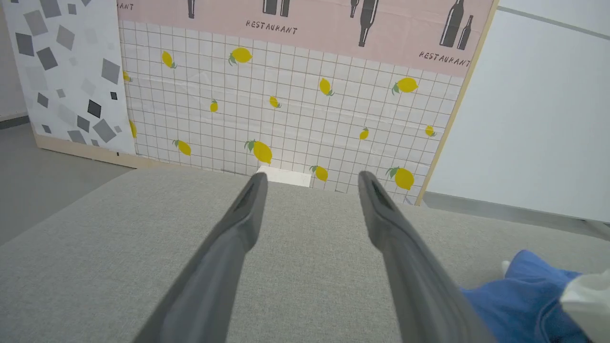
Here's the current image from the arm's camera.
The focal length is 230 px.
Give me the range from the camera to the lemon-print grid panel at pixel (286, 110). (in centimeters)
approx. 88 cm
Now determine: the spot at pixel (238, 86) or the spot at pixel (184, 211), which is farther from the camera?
the spot at pixel (238, 86)
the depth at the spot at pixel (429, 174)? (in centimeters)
approx. 93 cm
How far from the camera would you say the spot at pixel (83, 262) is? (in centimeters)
approx. 24 cm
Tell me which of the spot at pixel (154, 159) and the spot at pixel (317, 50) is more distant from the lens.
the spot at pixel (154, 159)
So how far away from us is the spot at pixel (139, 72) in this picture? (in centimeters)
approx. 87 cm
